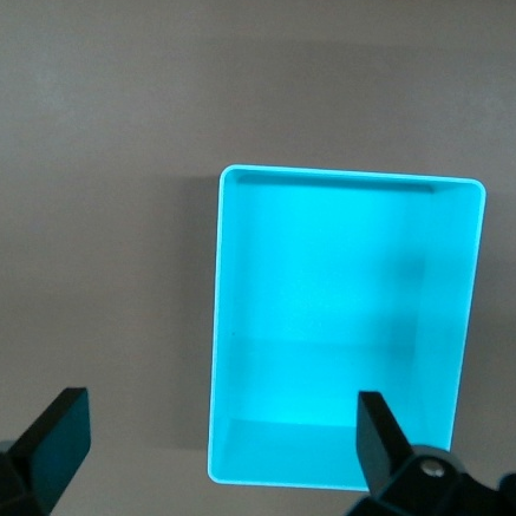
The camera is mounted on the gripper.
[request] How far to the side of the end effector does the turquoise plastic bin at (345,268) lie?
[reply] I'd say 4.5 inches to the right.
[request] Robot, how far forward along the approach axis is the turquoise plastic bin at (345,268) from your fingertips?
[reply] Something like 14.1 inches.
